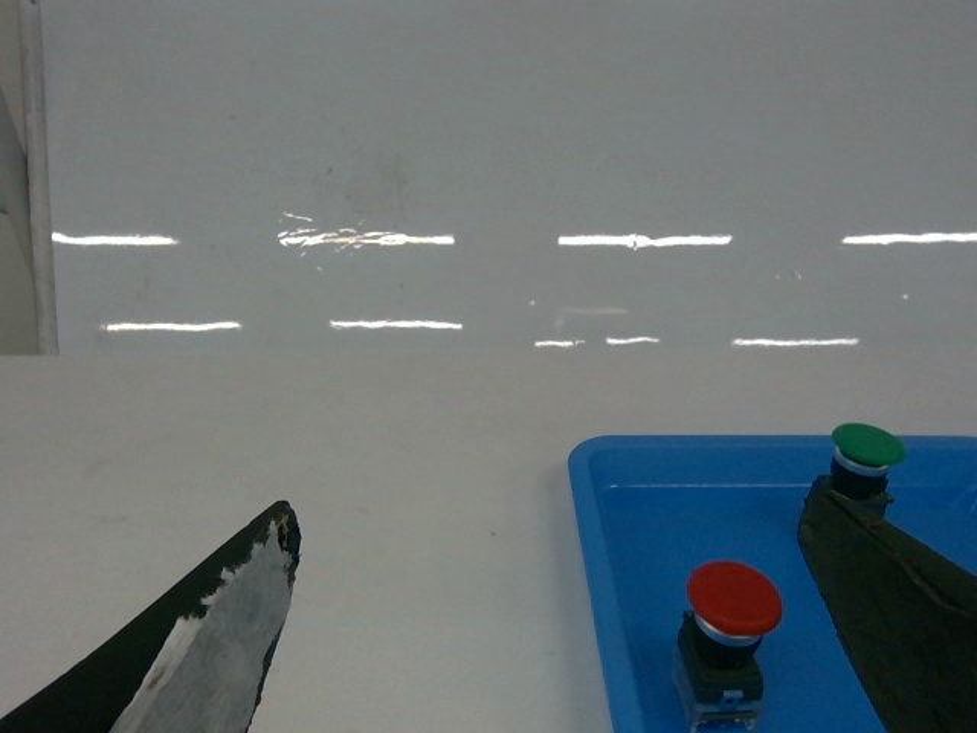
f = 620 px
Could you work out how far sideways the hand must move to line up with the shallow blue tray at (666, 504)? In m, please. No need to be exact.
I'd say 0.10 m right.
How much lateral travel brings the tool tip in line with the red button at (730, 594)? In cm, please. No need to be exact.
It's 9 cm right.
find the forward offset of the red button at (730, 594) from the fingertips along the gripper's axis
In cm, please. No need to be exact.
The red button at (730, 594) is 10 cm ahead.
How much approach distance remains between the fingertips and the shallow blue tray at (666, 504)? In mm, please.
I'd say 244 mm.
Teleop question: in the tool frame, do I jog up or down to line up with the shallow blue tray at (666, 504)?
The gripper should go down.
